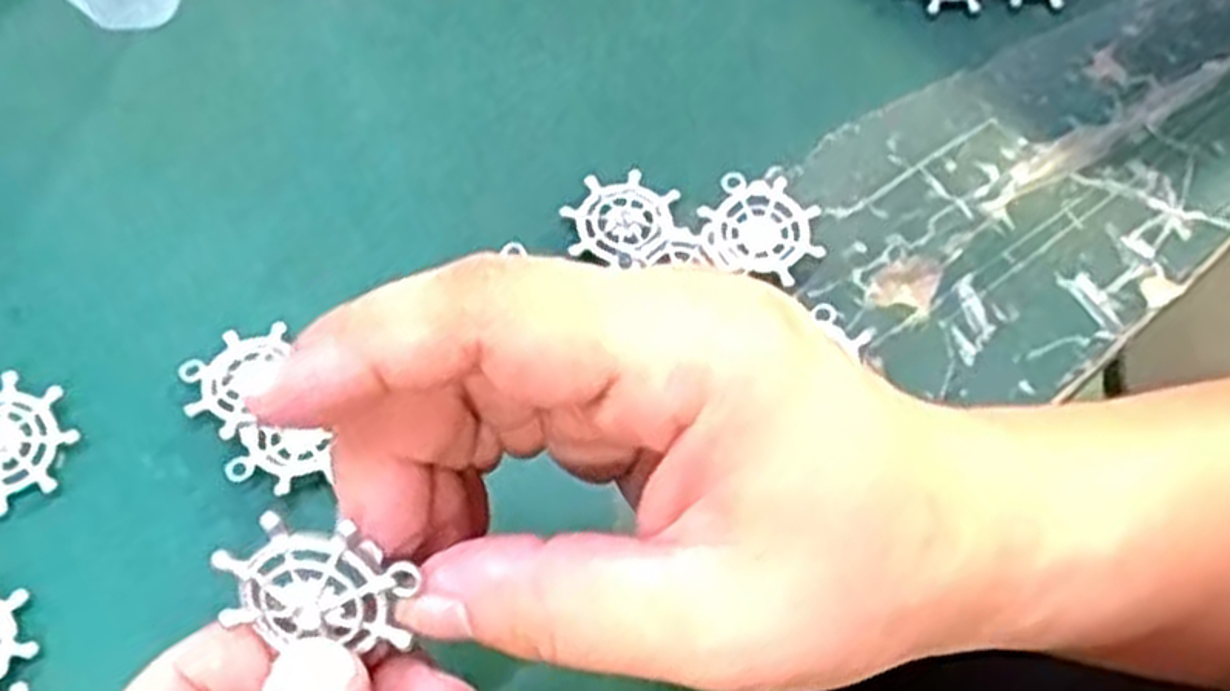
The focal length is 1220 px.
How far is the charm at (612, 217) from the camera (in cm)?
32.6
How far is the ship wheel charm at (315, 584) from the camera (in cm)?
20.0
